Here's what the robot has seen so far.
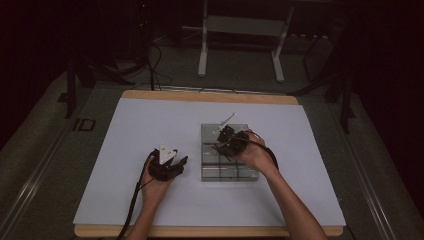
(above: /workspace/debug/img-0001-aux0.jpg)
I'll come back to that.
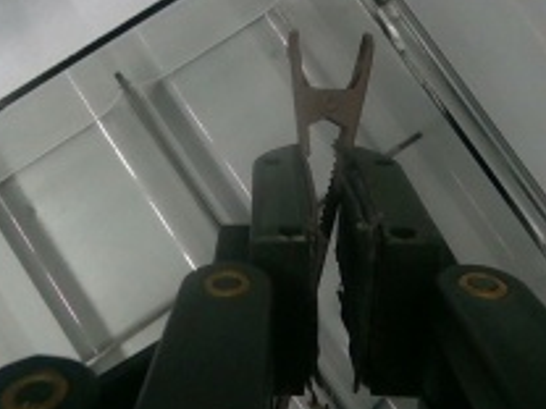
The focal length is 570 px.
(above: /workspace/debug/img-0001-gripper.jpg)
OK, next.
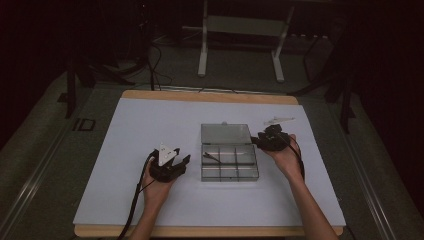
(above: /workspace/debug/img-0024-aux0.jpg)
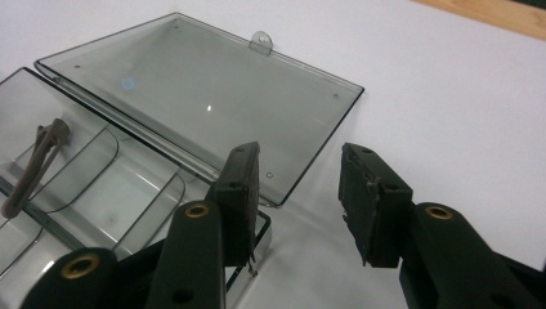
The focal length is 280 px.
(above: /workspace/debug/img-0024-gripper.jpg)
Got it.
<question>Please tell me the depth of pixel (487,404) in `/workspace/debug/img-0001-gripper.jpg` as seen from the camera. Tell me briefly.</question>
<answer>Its depth is about 59 millimeters.</answer>
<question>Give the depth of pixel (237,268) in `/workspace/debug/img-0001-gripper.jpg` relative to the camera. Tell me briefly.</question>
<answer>Somewhere near 77 millimeters.</answer>
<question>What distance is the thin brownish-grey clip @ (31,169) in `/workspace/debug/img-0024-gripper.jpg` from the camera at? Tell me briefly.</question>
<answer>The thin brownish-grey clip @ (31,169) in `/workspace/debug/img-0024-gripper.jpg` sits about 158 millimeters away.</answer>
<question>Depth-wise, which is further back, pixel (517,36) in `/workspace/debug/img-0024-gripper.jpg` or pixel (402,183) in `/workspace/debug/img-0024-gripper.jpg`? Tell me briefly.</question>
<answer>Pixel (517,36) in `/workspace/debug/img-0024-gripper.jpg`, by depth.</answer>
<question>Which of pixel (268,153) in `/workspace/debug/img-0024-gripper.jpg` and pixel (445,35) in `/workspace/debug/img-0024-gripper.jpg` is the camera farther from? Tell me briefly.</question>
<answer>Pixel (445,35) in `/workspace/debug/img-0024-gripper.jpg` is deeper.</answer>
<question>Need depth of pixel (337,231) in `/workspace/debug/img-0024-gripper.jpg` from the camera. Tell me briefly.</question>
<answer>About 161 millimeters.</answer>
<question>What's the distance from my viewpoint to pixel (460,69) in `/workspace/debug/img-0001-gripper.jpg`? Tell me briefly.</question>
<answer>Its depth is about 182 millimeters.</answer>
